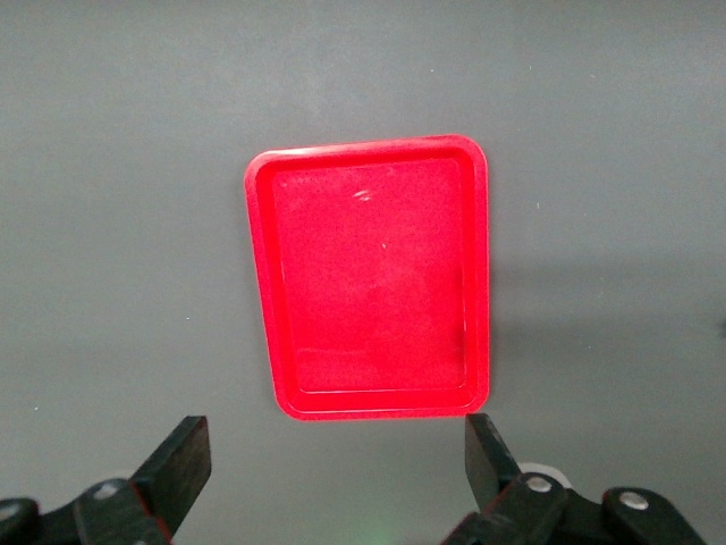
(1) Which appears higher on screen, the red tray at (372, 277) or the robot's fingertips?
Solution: the red tray at (372, 277)
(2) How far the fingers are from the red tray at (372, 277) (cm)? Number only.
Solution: 37.0
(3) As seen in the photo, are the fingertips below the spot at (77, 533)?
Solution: no
